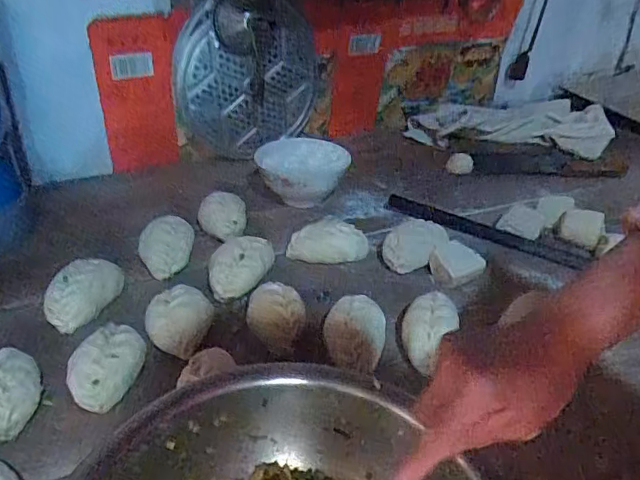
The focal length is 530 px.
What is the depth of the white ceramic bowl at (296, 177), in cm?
86.0
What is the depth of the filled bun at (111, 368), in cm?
55.0
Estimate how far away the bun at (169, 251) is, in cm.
71.1
